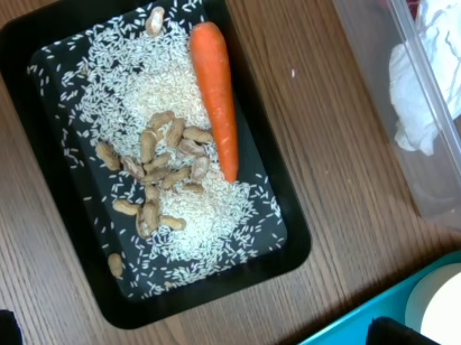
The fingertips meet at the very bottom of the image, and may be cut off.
Are my finger tips less than 100 millimetres off from the orange carrot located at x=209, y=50? Return JSON.
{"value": false}
where's the shallow black tray located at x=56, y=21 from the tool tip, lateral vertical and depth
In mm, please. Return JSON. Positive means right and down and forward.
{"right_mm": -115, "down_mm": -75, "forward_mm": 269}
